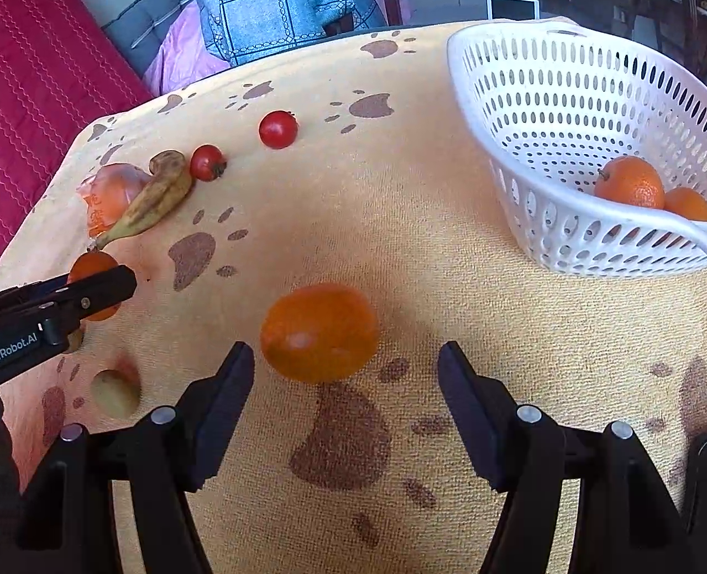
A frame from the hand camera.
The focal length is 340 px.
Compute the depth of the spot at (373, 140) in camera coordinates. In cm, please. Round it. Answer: 22 centimeters
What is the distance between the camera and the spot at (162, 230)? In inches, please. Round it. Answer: 9 inches
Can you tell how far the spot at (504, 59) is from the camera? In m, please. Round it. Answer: 0.16 meters
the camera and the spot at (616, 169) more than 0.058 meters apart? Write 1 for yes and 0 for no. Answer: 1
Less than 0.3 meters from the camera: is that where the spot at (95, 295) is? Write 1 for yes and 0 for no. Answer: 1
